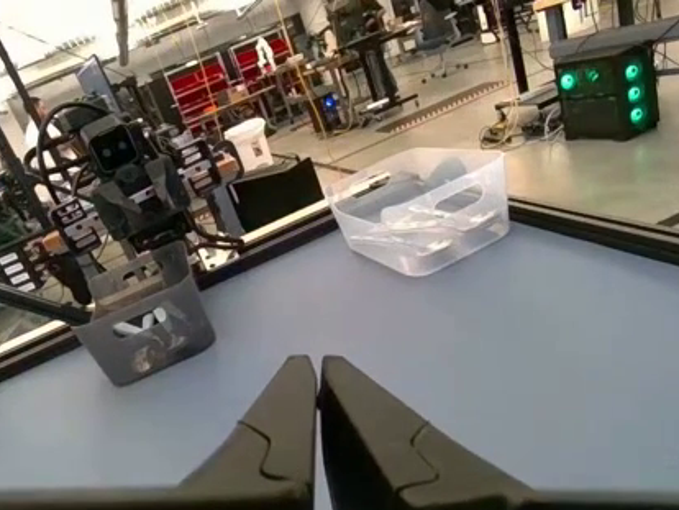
width of the dark grey bin in scene	12.8 cm
camera range to the dark grey bin	55.7 cm
